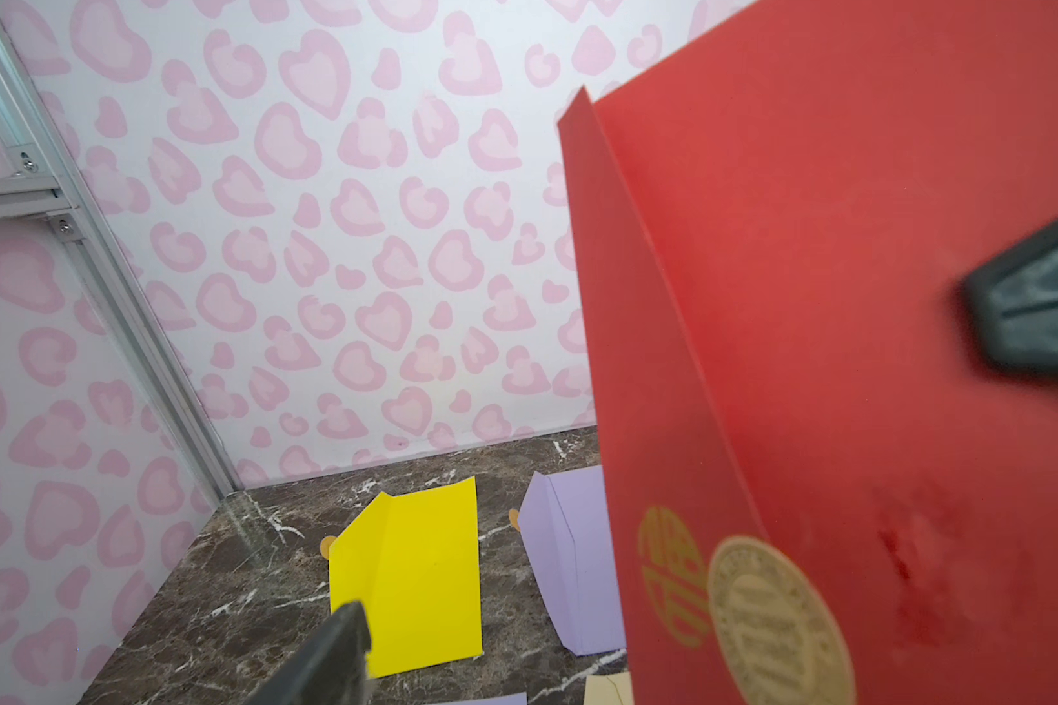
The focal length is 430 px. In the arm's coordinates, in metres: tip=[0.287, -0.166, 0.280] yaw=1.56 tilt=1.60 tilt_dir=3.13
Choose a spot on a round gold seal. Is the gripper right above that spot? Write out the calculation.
Round gold seal: at (781, 642)
Spot straight below the gripper: below the picture
Gap right in the picture ≈ 0.040 m
Gap up in the picture ≈ -0.022 m (as if seen from straight overhead; perspective puts the point's pixel above the landing spot)
Picture right, in the arm's axes = (cos(yaw), sin(yaw)) = (cos(1.56), sin(1.56)) = (0.011, 1.000)
Picture up, in the arm's axes = (-sin(yaw), cos(yaw)) = (-1.000, 0.011)
Move = gap right × picture right + gap up × picture up = 0.040 × (0.011, 1.000) + (-0.022) × (-1.000, 0.011) = (0.022, 0.040) m
New position = tip + move = (0.287, -0.166) + (0.022, 0.040) = (0.309, -0.126) m
Distance to move = √(0.022² + 0.040²) = 0.046 m
Lined up (within 0.02 m)? 0.046 ≥ 0.02, so no
